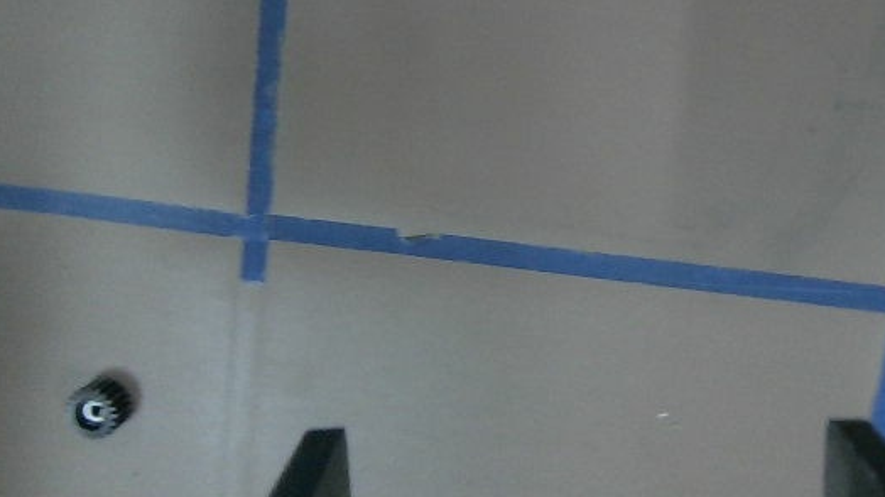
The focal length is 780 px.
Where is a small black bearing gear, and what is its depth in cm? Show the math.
Pixel: (102, 404)
Edges: (81, 387), (119, 425)
Apparent size = √((119 - 81)² + (425 - 387)²) = 54 px
Actual size ≈ 2.2 cm
Depth = focal length × actual size / apparent size = 780 × 2.2 / 54 = 31.8 cm
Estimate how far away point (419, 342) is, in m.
0.30
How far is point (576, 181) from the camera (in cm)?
28.9
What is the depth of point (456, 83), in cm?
28.7
